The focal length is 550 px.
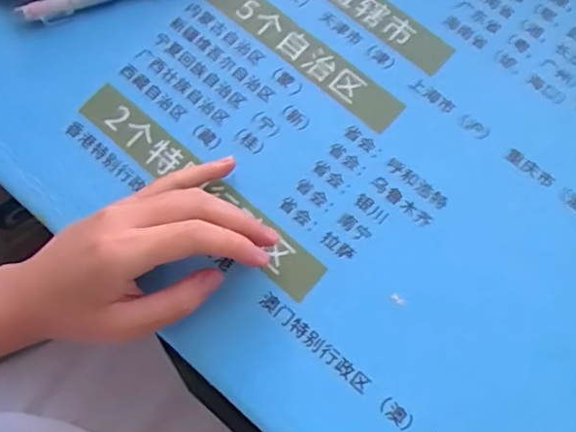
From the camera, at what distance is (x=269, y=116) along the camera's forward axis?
34.8cm

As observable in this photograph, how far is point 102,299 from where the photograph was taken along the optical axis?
27.6cm

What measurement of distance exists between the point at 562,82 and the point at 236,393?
28.0 cm

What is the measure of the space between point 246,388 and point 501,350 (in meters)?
0.15

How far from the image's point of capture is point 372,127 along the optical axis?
1.131 ft

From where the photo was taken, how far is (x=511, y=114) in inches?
13.44

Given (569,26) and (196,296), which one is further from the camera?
(569,26)

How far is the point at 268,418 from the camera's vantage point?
0.998 ft

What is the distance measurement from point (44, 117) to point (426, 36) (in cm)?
25.5

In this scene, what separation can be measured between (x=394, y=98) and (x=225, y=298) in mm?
164

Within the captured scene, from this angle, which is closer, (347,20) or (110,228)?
(110,228)

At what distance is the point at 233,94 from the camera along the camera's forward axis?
1.159 feet

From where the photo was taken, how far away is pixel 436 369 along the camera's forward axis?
0.30 metres

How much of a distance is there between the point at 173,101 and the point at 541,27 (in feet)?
0.81

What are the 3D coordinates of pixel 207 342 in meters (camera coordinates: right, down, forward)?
(-0.046, 0.072, 0.316)

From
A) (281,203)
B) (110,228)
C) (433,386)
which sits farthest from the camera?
(281,203)

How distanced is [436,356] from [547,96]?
0.18 meters

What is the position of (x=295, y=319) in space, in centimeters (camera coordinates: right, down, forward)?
(0.5, 6.0, 31.6)

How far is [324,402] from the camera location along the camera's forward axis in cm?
30.4

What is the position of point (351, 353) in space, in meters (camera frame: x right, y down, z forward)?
(0.036, 0.078, 0.309)

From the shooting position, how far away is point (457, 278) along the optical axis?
12.51 inches

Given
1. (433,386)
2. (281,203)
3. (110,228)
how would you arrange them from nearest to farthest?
(110,228), (433,386), (281,203)

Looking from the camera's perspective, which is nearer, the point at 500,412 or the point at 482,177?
the point at 500,412
